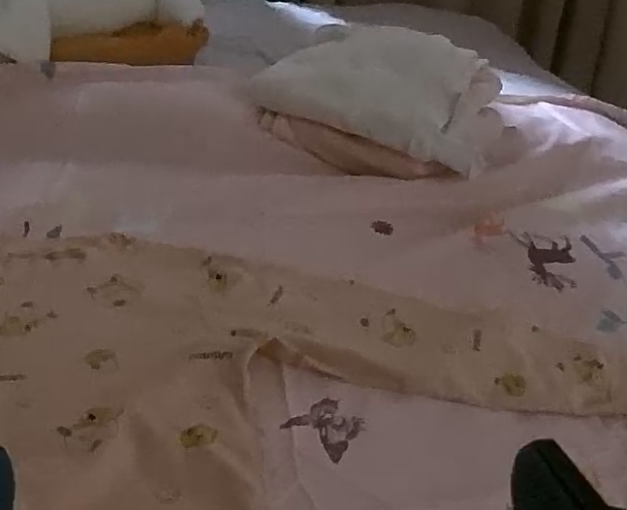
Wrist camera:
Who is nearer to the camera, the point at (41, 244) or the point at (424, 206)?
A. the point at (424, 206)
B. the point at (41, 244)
B. the point at (41, 244)
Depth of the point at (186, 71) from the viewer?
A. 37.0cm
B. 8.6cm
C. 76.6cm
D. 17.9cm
C. 76.6cm
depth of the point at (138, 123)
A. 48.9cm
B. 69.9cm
B. 69.9cm
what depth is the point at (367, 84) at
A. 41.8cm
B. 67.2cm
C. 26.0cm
B. 67.2cm
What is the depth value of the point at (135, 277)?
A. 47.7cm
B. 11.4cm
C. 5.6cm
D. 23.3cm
A. 47.7cm
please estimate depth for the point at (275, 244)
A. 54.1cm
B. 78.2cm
A. 54.1cm
